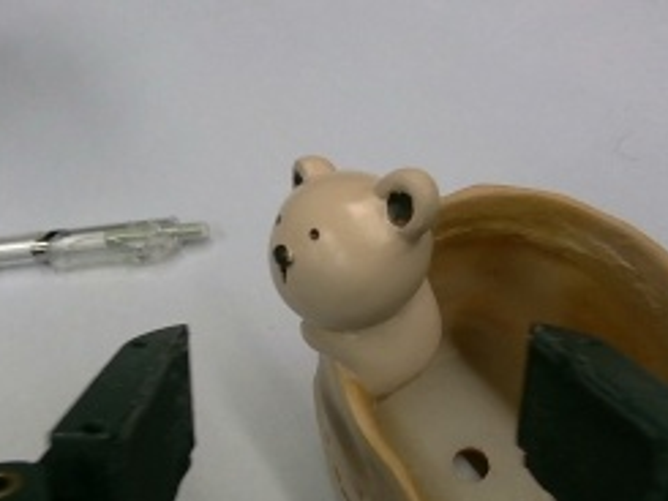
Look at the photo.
The tan cup should sit in the middle of the final image. Trimming is not allowed, only adding canvas: which side, right or left? Answer: Right.
To tow the tan cup closer to the centre of the photo, which side of it should the rope be tied to, right or left? Answer: Left.
